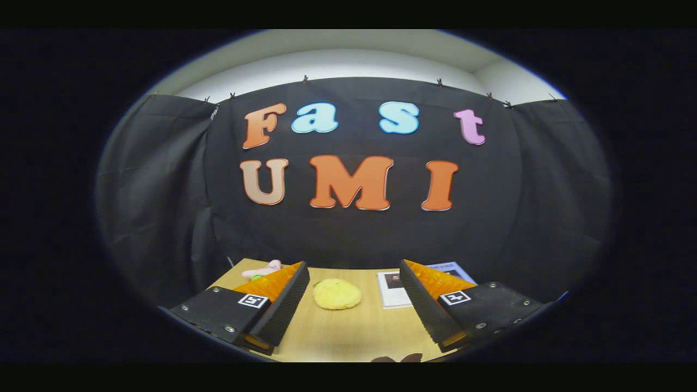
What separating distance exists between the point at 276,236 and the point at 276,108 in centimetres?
63.6

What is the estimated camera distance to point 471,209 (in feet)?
2.13

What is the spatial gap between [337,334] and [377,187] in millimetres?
580

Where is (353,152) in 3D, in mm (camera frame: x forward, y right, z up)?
(650, 16, 160)

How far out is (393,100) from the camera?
591mm

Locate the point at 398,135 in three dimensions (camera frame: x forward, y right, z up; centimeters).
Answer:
(61.6, 19.9, 23.0)

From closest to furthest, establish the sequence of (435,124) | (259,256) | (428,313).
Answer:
1. (428,313)
2. (435,124)
3. (259,256)

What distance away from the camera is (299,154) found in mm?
668

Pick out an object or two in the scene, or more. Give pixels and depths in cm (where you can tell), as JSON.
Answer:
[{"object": "pale wooden table", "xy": [348, 337]}, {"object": "white sheet", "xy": [393, 291]}, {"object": "booklet", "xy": [452, 268], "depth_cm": 61.6}]

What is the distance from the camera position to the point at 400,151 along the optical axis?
24.78 inches

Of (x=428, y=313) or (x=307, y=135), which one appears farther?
(x=307, y=135)

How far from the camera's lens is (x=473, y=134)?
57.4 cm

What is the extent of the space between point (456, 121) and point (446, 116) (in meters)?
0.06

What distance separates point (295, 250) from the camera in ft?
2.58

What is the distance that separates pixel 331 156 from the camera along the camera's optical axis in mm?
657

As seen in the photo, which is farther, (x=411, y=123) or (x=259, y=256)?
(x=259, y=256)

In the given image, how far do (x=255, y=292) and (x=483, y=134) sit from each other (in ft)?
3.04

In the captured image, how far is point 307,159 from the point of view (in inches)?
26.39
